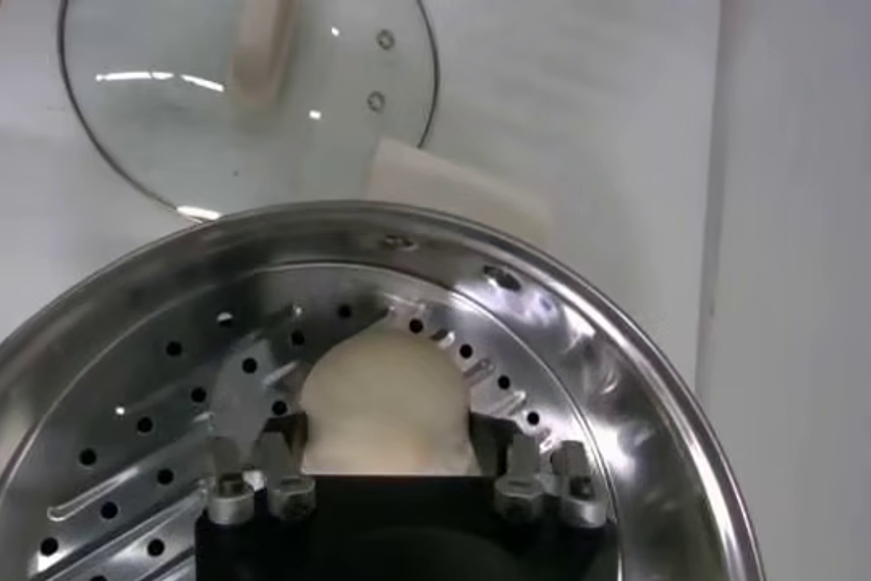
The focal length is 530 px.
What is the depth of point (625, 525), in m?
0.241
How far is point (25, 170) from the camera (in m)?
0.364
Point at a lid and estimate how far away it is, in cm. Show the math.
Pixel: (165, 114)
Edges: (76, 109), (434, 109)
Apparent size = 434 - 76 = 358 px
Physical size ≈ 26.4 cm
Depth = focal length * physical size / apparent size = 530 * 26.4 / 358 = 39.1 cm
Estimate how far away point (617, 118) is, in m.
0.463
